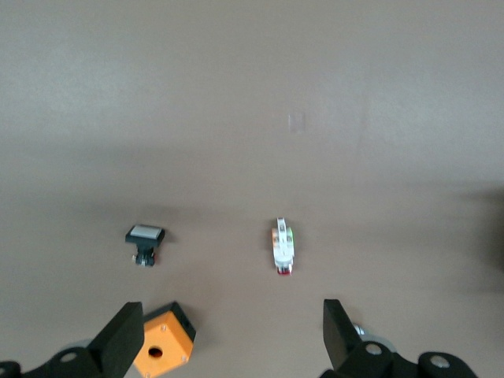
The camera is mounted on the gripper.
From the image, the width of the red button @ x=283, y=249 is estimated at 1.2 in.
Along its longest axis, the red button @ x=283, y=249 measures 3.3 in.
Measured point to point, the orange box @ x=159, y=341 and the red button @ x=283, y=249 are 8.9 in apart.
